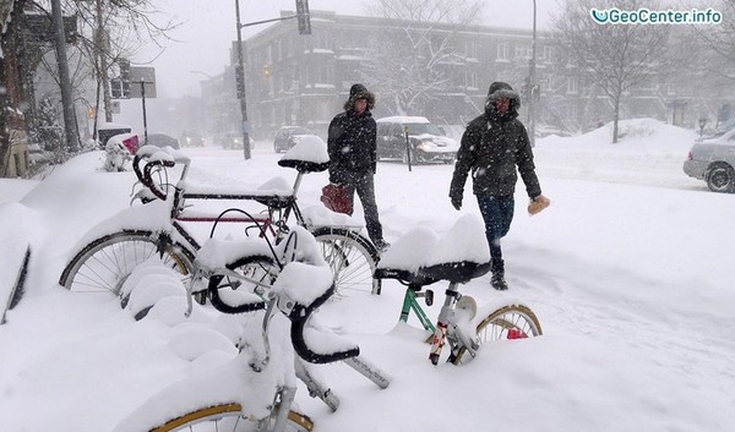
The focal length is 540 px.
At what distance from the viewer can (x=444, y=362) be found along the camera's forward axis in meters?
2.65

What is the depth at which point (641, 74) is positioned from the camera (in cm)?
3266

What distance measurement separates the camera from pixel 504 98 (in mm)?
5070

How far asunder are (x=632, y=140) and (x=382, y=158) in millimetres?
14523

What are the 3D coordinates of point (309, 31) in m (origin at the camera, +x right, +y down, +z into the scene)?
(-2.12, -6.74, 19.64)

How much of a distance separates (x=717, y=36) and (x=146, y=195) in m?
33.9

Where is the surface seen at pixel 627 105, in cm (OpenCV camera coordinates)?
(2549, -1079, 5281)

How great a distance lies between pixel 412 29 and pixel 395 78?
4451 mm

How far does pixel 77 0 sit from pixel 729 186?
52.3 feet

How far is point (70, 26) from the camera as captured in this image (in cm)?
1409

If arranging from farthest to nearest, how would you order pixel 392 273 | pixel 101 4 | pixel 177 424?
pixel 101 4
pixel 392 273
pixel 177 424

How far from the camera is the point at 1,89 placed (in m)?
9.49

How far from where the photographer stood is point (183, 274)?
4.13 meters

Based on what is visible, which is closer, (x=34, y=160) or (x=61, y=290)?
(x=61, y=290)

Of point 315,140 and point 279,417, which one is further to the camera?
point 315,140

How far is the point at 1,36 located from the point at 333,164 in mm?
8210

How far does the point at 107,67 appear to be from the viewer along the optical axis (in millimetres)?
14273

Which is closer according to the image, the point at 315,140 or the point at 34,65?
the point at 315,140

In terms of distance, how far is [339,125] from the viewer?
5906mm

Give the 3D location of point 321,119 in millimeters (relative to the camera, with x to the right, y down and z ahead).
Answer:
(-4237, -8926, 49750)

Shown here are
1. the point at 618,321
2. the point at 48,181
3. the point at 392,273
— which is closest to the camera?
the point at 392,273

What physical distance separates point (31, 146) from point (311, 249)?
1705cm

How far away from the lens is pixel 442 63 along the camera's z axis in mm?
46094
